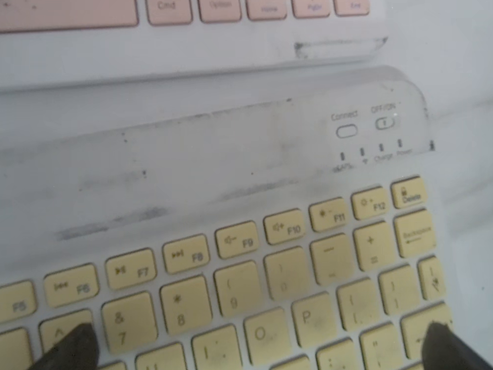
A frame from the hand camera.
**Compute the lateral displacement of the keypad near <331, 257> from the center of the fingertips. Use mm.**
right by 24

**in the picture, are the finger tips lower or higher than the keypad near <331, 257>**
lower

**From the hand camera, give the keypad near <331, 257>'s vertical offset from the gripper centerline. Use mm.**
up by 5

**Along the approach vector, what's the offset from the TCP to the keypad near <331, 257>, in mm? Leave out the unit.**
27

